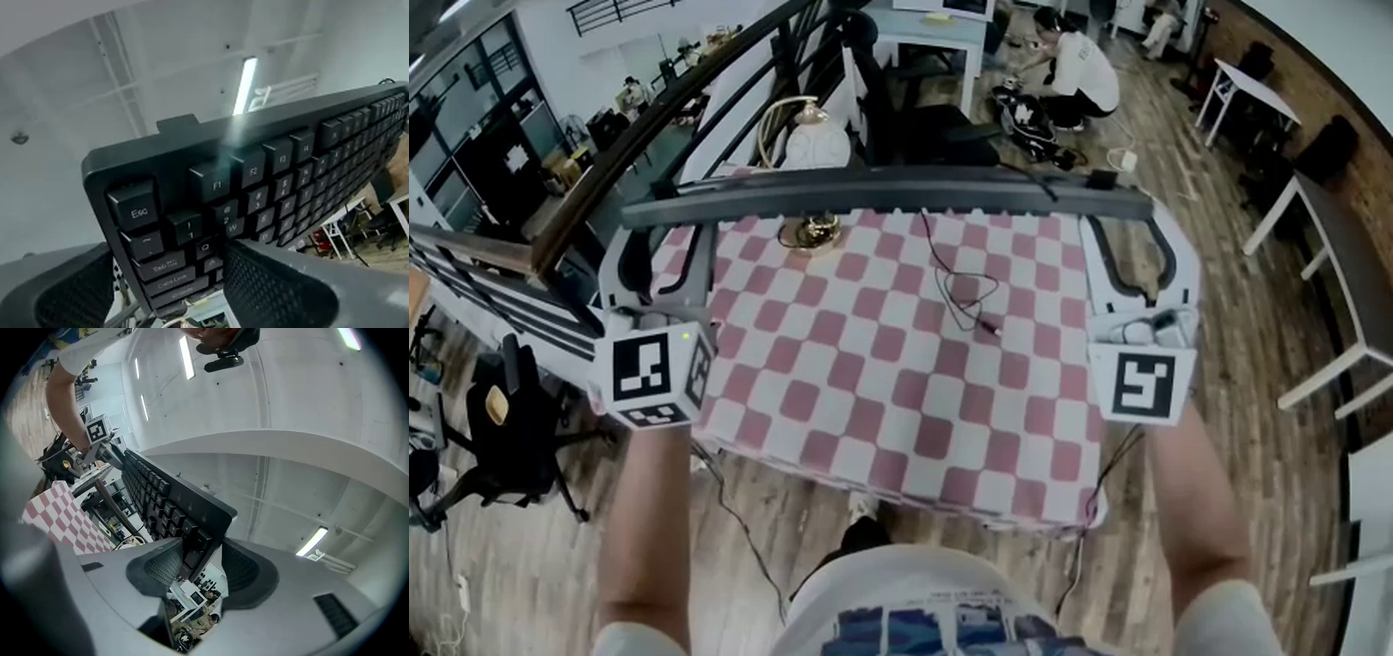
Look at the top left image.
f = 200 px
<question>what depth is the surface at [56, 58] at</question>
<answer>1.73m</answer>
<question>what depth is the surface at [123, 38] at</question>
<answer>1.89m</answer>
<question>what depth is the surface at [36, 187] at</question>
<answer>3.44m</answer>
<question>what depth is the surface at [296, 81] at</question>
<answer>3.08m</answer>
<question>what depth is the surface at [201, 75] at</question>
<answer>2.94m</answer>
<question>what depth is the surface at [199, 103] at</question>
<answer>3.51m</answer>
<question>How far would I have to move to get from the surface at [56, 58] to the surface at [123, 38] in a straight line?</question>
<answer>0.83m</answer>
<question>For this image, determine the depth of the surface at [148, 128].</question>
<answer>3.51m</answer>
